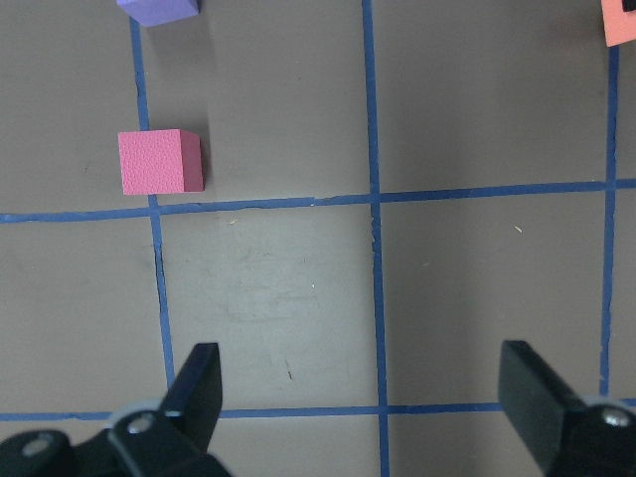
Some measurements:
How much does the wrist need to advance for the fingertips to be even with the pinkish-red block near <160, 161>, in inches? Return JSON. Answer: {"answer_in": 11.6}
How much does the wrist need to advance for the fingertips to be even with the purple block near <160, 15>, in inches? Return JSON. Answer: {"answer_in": 13.5}
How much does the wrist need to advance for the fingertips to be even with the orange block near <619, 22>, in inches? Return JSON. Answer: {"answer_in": 11.4}
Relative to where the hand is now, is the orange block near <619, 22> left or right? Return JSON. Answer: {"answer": "right"}
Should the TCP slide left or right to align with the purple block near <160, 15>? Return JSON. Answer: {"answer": "left"}
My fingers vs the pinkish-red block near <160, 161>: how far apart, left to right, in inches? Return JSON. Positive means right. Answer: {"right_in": -6.9}
